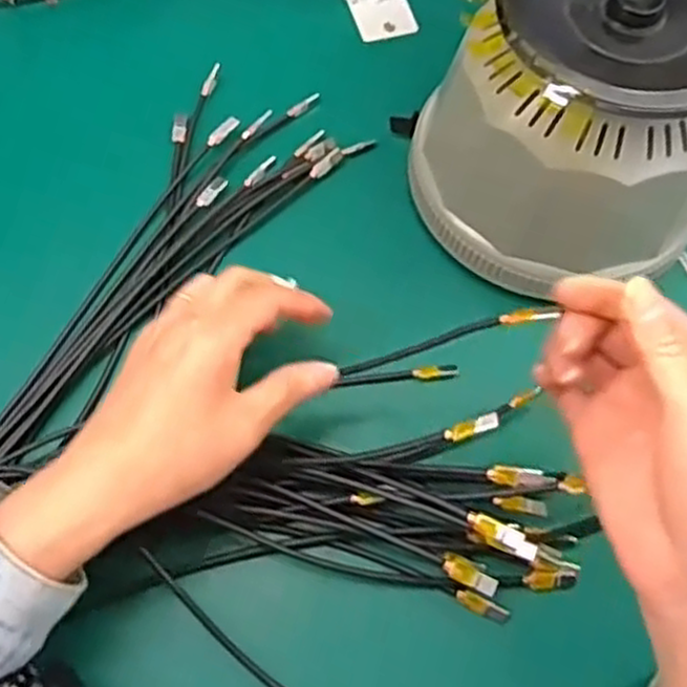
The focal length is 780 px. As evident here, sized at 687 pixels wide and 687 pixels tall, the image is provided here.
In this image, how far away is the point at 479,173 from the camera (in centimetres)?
39.9

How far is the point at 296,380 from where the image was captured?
355mm

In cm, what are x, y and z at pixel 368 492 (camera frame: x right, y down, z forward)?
(1.0, 7.0, 39.2)

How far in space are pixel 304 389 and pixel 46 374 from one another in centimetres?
15.7

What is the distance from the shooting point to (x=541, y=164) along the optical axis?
36.3cm

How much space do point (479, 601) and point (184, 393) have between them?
0.577ft

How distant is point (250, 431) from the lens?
1.107 ft

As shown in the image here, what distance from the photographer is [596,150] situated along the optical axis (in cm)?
35.5

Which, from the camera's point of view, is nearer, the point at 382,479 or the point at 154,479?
the point at 154,479

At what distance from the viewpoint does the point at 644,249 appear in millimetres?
409

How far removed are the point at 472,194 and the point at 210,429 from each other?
7.37 inches

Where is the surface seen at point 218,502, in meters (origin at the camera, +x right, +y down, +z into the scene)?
(-0.063, 0.076, 0.388)

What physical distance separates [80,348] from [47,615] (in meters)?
0.154

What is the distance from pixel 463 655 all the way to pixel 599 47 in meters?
0.301

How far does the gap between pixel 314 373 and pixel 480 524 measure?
3.92 inches

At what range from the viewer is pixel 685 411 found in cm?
29.1

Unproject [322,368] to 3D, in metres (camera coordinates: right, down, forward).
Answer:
(-0.011, 0.010, 0.364)

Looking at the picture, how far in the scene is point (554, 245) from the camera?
0.404 m

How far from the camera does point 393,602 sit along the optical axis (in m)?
0.431
